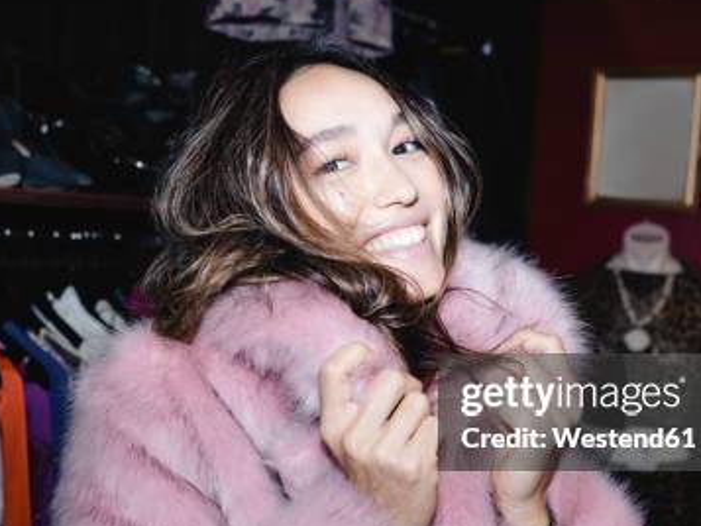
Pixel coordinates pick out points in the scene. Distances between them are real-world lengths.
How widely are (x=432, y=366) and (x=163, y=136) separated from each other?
916mm

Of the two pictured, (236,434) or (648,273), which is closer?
(236,434)

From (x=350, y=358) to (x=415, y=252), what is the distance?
0.17m

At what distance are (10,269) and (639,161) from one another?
179 cm

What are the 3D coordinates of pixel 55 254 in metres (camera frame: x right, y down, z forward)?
(-0.58, -0.02, 1.73)

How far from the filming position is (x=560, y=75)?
8.96ft

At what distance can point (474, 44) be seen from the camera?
2.57 m

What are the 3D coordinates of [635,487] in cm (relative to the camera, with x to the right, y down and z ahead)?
(69, 54, 214)

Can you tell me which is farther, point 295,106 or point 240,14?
point 240,14

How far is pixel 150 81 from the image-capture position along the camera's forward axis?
1727 mm

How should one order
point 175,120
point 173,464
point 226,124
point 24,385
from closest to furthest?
1. point 173,464
2. point 226,124
3. point 24,385
4. point 175,120

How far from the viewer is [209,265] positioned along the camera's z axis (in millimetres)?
918

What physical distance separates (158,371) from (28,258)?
88 centimetres

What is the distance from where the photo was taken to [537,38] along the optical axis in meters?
2.74

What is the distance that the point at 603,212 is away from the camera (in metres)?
2.66

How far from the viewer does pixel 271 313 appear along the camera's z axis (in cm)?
89

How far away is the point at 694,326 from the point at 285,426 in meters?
1.65

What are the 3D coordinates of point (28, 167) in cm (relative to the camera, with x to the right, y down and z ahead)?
(-52, -15, 142)

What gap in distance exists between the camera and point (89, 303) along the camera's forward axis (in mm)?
1784

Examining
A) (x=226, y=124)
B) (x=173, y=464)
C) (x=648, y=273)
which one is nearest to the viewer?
(x=173, y=464)

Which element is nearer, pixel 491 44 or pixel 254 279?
pixel 254 279

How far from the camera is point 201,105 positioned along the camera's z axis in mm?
976

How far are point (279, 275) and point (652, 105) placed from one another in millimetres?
1953
